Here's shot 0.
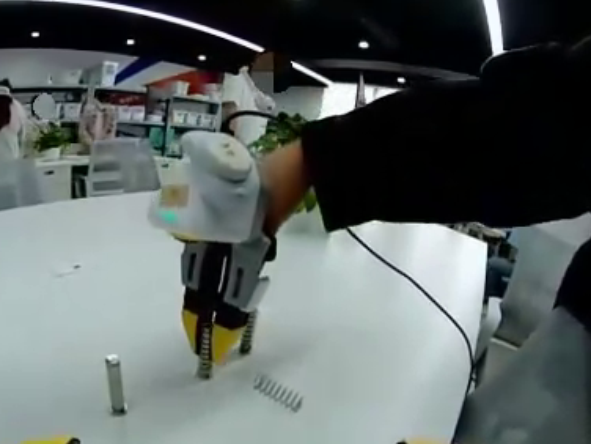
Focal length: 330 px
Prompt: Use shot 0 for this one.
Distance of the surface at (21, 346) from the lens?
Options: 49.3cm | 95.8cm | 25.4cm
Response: 25.4cm

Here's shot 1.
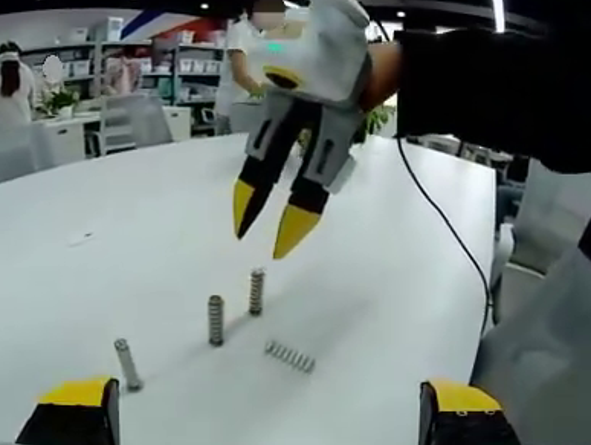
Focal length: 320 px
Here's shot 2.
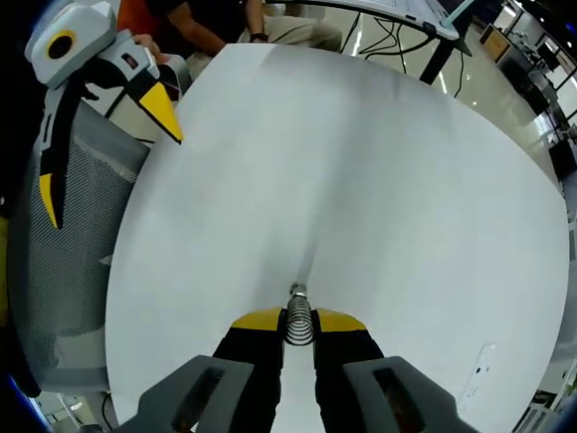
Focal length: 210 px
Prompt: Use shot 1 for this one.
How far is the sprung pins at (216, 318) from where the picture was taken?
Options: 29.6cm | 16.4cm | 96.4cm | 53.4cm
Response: 29.6cm

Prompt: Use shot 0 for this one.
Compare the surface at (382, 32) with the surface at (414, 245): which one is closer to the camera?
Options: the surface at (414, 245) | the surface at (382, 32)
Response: the surface at (414, 245)

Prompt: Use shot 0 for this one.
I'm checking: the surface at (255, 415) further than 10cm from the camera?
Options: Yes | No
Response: Yes

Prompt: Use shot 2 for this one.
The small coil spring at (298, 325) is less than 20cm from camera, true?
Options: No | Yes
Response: Yes

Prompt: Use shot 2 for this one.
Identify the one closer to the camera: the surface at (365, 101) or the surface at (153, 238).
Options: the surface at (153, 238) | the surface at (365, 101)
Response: the surface at (153, 238)

